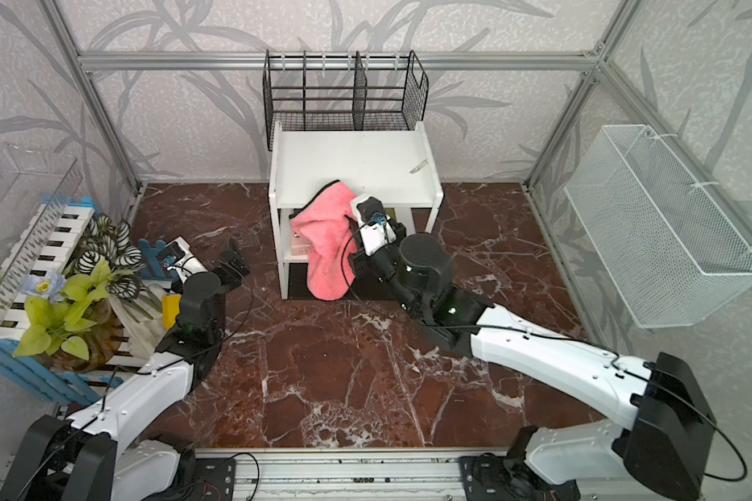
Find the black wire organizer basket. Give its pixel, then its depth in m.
(371, 88), 1.041 m
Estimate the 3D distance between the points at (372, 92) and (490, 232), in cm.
48.5
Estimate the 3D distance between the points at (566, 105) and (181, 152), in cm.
103.9
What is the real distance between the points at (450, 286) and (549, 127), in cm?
80.1
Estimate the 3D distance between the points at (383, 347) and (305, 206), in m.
0.397
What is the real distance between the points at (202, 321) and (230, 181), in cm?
67.7
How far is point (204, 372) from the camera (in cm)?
64.1
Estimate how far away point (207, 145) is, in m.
1.180
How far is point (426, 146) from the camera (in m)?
0.784
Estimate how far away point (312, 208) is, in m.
0.705
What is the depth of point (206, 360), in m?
0.638
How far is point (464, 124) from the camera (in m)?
1.135
